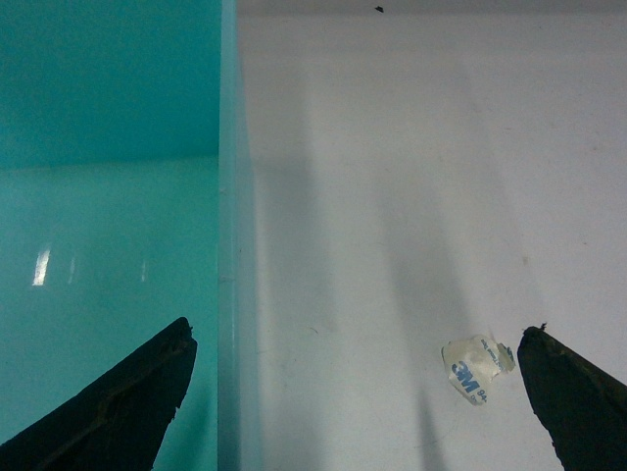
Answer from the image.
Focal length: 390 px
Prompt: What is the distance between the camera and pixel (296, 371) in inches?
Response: 6.6

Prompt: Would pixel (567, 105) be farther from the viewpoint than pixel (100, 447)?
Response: Yes.

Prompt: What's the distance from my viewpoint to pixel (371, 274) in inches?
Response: 7.4

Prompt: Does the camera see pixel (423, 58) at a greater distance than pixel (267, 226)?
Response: Yes.

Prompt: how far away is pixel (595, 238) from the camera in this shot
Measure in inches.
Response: 7.9

